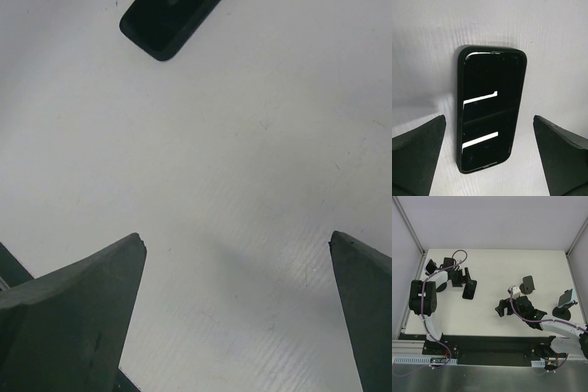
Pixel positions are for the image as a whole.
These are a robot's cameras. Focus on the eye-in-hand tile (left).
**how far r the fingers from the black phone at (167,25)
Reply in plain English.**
The straight-line distance between the gripper tips and the black phone at (167,25) is 0.249 meters.

